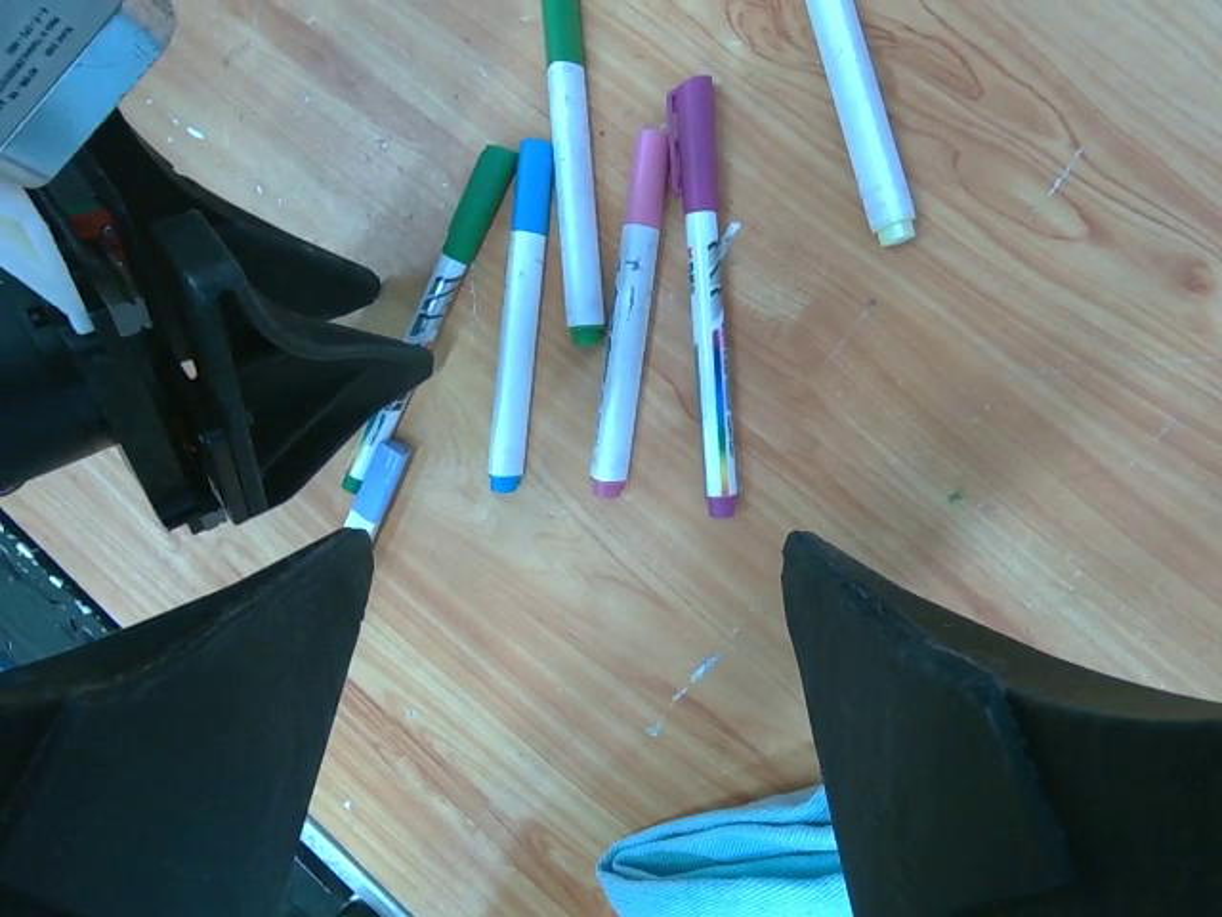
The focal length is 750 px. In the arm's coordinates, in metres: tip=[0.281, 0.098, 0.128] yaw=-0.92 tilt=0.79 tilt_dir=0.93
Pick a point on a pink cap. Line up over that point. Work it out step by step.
Pink cap: pixel (646, 191)
Where the gripper would land: (676, 473)
Gap right in the image ≈ -0.008 m
Gap up in the image ≈ 0.093 m
Image right, in the arm's axes = (cos(yaw), sin(yaw)) = (cos(-0.92), sin(-0.92)) = (0.606, -0.796)
Image up, in the arm's axes = (-sin(yaw), cos(yaw)) = (0.796, 0.606)
Move = gap right × image right + gap up × image up = -0.008 × (0.606, -0.796) + 0.093 × (0.796, 0.606) = (0.069, 0.063) m
Target = tip + move = (0.281, 0.098) + (0.069, 0.063) = (0.350, 0.161) m
Length of the move = √(0.069² + 0.063²) = 0.093 m
Lined up already (within 0.02 m)? 0.093 ≥ 0.02, so no
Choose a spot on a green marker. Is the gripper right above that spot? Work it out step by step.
Green marker: pixel (489, 180)
Where the gripper would land: (676, 473)
Gap right in the image ≈ -0.064 m
Gap up in the image ≈ 0.100 m
Image right, in the arm's axes = (cos(yaw), sin(yaw)) = (cos(-0.92), sin(-0.92)) = (0.606, -0.796)
Image up, in the arm's axes = (-sin(yaw), cos(yaw)) = (0.796, 0.606)
Move = gap right × image right + gap up × image up = -0.064 × (0.606, -0.796) + 0.100 × (0.796, 0.606) = (0.041, 0.112) m
Target = tip + move = (0.281, 0.098) + (0.041, 0.112) = (0.322, 0.210) m
Length of the move = √(0.041² + 0.112²) = 0.119 m
Lined up (within 0.02 m)? 0.119 ≥ 0.02, so no
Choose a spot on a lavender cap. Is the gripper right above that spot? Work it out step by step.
Lavender cap: pixel (694, 104)
Where the gripper would land: (676, 473)
Gap right in the image ≈ 0.007 m
Gap up in the image ≈ 0.119 m
Image right, in the arm's axes = (cos(yaw), sin(yaw)) = (cos(-0.92), sin(-0.92)) = (0.606, -0.796)
Image up, in the arm's axes = (-sin(yaw), cos(yaw)) = (0.796, 0.606)
Move = gap right × image right + gap up × image up = 0.007 × (0.606, -0.796) + 0.119 × (0.796, 0.606) = (0.099, 0.067) m
Target = tip + move = (0.281, 0.098) + (0.099, 0.067) = (0.380, 0.165) m
Length of the move = √(0.099² + 0.067²) = 0.120 m
Lined up (within 0.02 m)? 0.120 ≥ 0.02, so no
